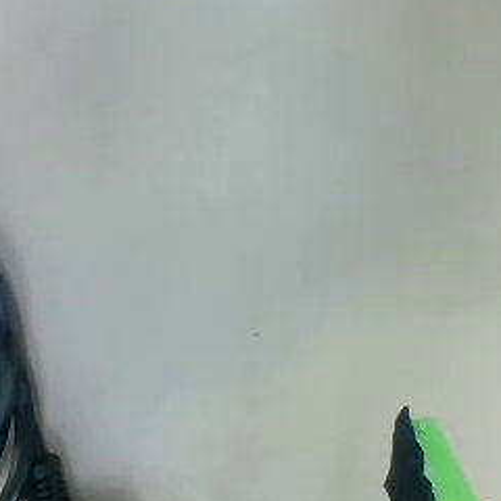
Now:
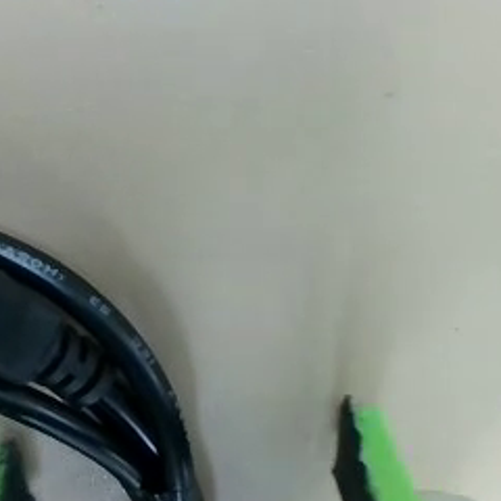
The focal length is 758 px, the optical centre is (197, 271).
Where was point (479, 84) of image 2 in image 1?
[203, 103]
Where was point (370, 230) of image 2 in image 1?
[135, 196]
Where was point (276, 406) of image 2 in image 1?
[81, 315]
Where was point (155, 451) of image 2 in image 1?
out of view
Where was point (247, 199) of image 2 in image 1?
[58, 171]
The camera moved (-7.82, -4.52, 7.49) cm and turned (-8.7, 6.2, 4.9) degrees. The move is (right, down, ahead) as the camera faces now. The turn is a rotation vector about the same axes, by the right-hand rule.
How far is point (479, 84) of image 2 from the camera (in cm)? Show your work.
In image 1: (203, 103)
Lens distortion: too large to triangulate
Estimated depth: about 13.0 cm
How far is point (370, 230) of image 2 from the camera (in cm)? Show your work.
In image 1: (135, 196)
Lens distortion: small
Corrected for the turn = (135, 196) rotated by (8.7, -6.2, -4.9) degrees = (37, 84)
Disparity in x = 37 - 370 = -333 px
Pixels from centre = 37 - 197 = -160 px
Depth = (focal length * move right - pixels from centre * move ahead) / disparity = (758 * (-7.82) - (-160) * 7.49) / (-333) = (-5927.56 - (-1198.4)) / (-333) = -4729.16 / (-333) = 14.2 cm
